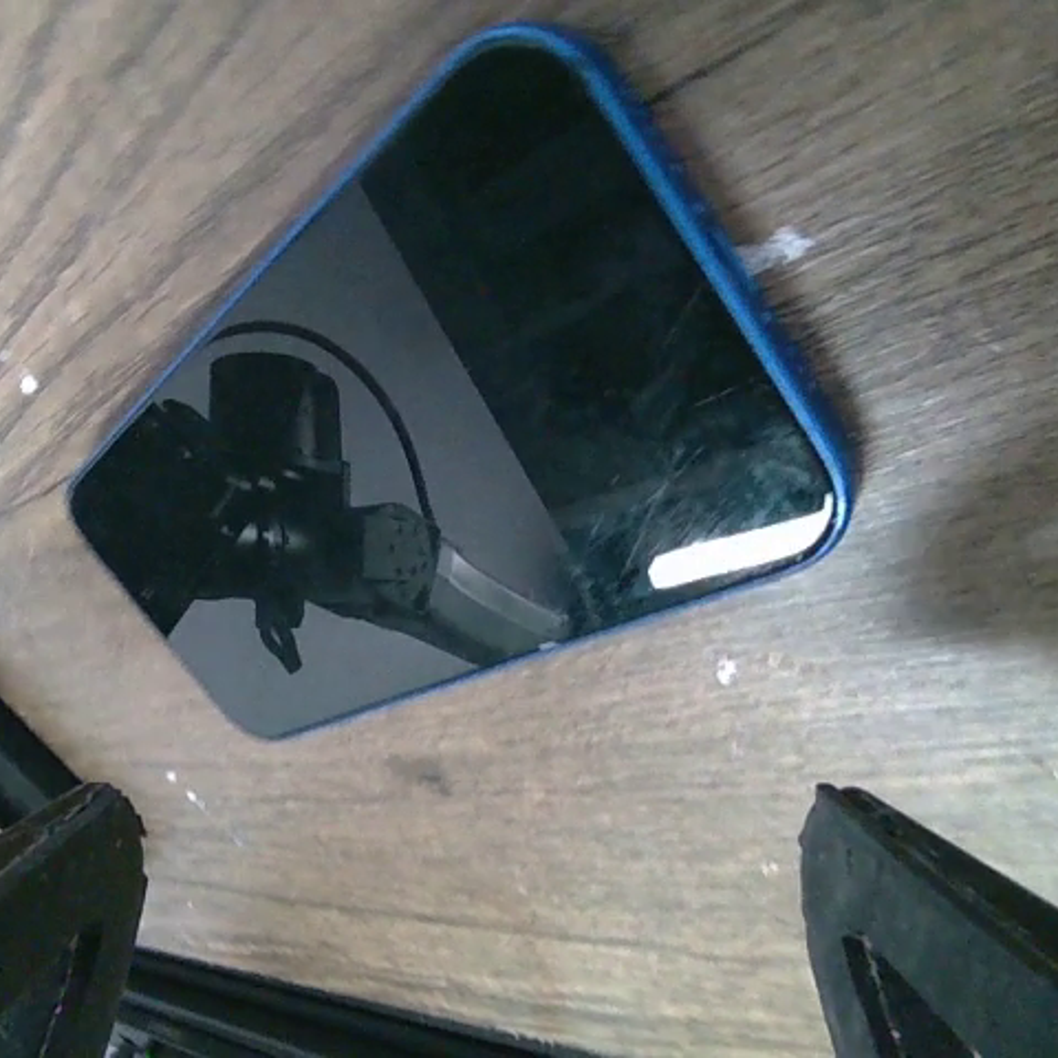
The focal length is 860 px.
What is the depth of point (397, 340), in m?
0.116
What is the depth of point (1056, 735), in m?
0.103
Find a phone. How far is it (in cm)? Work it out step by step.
Location: (503, 417)
Opposite edges: (295, 222), (578, 638)
Size in the image = sqrt((578 - 295)^2 + (638 - 222)^2) = 503 px
True size: about 7.0 cm
Distance from the camera = focal length * true size / size in the image = 860 * 7.0 / 503 = 12.0 cm
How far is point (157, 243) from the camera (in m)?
0.143
